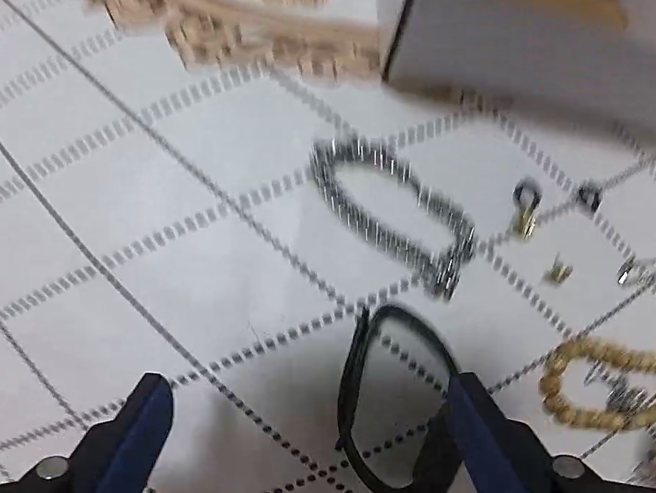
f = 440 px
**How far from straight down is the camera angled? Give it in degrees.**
11

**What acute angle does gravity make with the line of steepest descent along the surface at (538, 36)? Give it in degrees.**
2

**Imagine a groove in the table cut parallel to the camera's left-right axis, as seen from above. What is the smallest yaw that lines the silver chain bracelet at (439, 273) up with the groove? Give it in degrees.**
39

